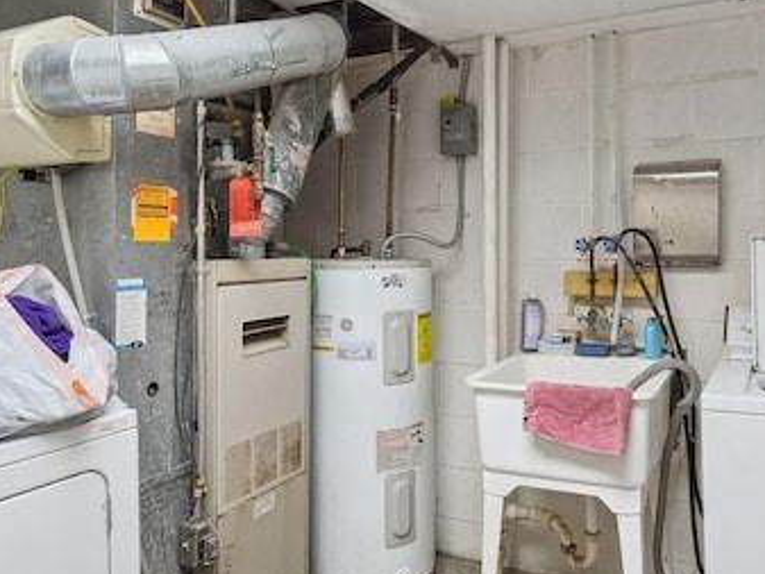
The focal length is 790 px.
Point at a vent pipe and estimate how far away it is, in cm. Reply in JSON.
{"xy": [207, 78], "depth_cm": 196.6}
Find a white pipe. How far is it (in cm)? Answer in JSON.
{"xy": [200, 316], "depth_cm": 217.5}
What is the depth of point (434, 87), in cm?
308.5
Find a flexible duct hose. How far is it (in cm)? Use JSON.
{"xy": [668, 461], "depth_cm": 235.1}
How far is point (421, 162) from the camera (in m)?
3.10
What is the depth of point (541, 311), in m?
2.90
